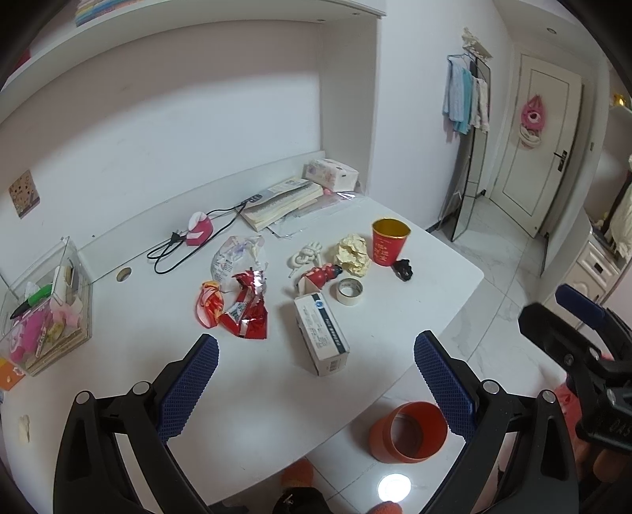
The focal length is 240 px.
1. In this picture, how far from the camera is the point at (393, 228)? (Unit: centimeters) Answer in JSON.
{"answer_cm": 46.1}
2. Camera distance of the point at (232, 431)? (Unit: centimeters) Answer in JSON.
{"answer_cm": 26.0}
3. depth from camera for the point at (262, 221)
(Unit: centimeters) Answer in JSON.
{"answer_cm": 54.9}
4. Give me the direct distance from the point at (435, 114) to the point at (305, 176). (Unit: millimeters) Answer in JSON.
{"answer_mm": 883}
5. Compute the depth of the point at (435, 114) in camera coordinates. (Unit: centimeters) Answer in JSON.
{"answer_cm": 95.2}
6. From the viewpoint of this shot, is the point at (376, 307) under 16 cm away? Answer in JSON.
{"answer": false}
